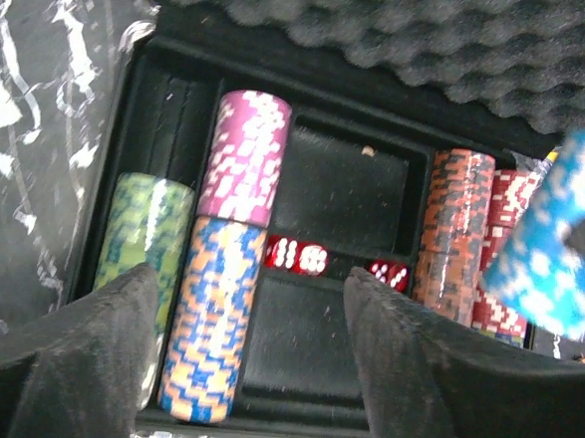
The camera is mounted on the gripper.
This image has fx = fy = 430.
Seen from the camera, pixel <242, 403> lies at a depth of 0.24 m.
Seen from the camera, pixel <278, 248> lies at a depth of 0.25 m.
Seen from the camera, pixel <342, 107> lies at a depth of 0.25 m.
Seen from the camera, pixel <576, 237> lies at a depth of 0.15 m.
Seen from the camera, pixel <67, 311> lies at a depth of 0.09 m.
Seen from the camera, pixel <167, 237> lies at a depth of 0.21 m.
